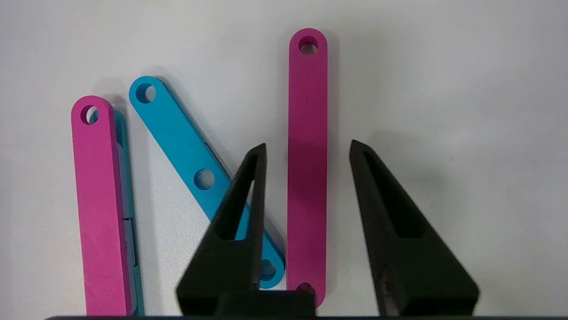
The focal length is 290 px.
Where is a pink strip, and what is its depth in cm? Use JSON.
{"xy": [308, 66], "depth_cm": 13.1}
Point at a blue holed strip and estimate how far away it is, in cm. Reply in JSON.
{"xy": [174, 131], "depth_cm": 13.8}
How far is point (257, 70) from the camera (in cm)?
14.2
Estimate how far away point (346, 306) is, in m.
0.133
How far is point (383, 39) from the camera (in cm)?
13.8
